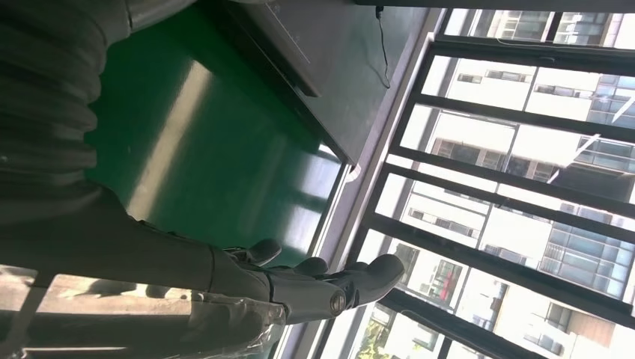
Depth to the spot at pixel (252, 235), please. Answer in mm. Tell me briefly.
Seen from the camera, the spot at pixel (252, 235) lies at a depth of 564 millimeters.
